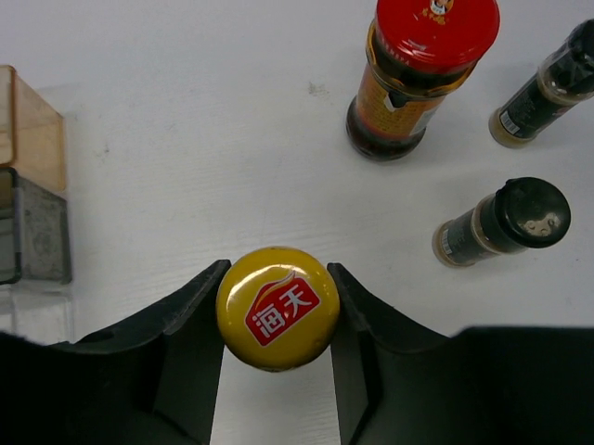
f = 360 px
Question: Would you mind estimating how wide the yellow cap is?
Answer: 1.4 inches

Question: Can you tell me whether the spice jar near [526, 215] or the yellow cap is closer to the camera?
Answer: the yellow cap

